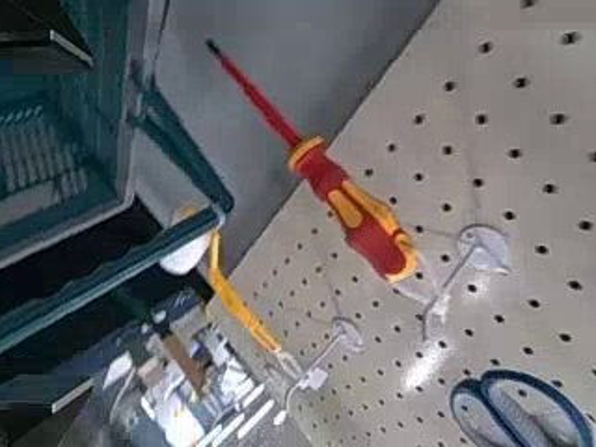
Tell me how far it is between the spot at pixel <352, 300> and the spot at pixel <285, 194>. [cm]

13.3 centimeters

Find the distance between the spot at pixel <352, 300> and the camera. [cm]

38.1 centimeters

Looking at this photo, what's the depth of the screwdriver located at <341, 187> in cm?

23.7 centimeters

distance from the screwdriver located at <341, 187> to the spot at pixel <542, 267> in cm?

14.3 centimeters

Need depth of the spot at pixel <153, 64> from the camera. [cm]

27.7 centimeters

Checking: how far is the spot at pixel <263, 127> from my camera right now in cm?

41.8 centimeters

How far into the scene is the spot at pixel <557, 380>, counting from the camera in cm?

28.5 centimeters

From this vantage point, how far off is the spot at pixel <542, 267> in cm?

26.1 centimeters

